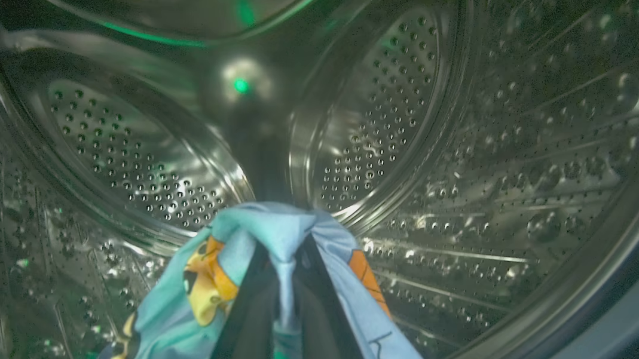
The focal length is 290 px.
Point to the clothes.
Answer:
(192,304)

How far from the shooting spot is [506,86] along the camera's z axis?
10.11 inches

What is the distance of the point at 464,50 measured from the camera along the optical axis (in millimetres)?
275

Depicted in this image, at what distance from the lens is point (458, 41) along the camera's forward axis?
27.4 cm

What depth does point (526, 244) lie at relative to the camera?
23.4 cm

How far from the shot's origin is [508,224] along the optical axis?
0.25 m

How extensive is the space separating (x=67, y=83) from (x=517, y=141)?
0.42 meters

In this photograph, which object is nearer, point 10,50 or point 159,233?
point 10,50

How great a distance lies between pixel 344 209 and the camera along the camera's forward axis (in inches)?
14.80

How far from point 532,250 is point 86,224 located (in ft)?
1.34

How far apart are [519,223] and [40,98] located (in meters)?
0.45

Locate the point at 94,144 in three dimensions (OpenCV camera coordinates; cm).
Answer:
(-24.3, -3.7, 29.2)

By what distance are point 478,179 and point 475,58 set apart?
11.0 centimetres

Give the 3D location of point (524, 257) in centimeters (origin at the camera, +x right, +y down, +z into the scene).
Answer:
(15.5, 5.9, 23.3)

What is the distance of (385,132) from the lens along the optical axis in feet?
1.10

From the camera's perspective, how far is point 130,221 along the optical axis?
0.32 meters

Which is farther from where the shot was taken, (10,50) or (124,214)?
(124,214)

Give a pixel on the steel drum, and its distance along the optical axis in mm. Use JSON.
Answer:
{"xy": [390, 119], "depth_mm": 328}
